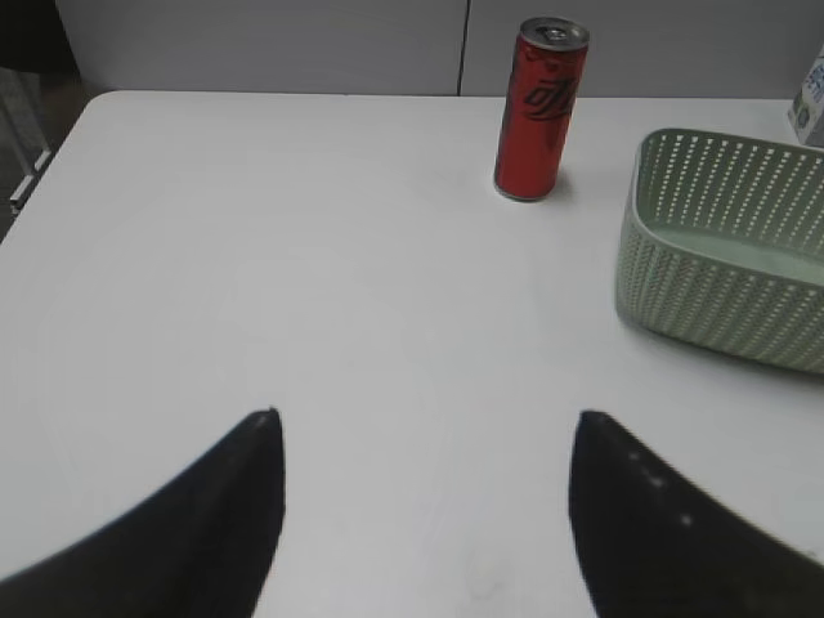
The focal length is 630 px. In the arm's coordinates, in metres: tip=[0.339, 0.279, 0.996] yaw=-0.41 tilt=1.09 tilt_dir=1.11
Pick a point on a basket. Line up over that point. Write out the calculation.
Basket: at (762, 286)
Going straight down, the gripper lands: below the picture
Gap right in the picture: about 0.197 m
Gap up in the picture: about 0.178 m
Picture right, in the arm's axes = (cos(yaw), sin(yaw)) = (cos(-0.41), sin(-0.41)) = (0.917, -0.399)
Picture up, in the arm's axes = (-sin(yaw), cos(yaw)) = (0.399, 0.917)
Move = gap right * picture right + gap up * picture up = 0.197 * (0.917, -0.399) + 0.178 * (0.399, 0.917) = (0.252, 0.085) m
New position = tip + move = (0.339, 0.279) + (0.252, 0.085) = (0.591, 0.364) m
Length of the move = sqrt(0.252^2 + 0.085^2) = 0.266 m
Lined up before the move (within 0.02 m)? 0.266 >= 0.02, so no
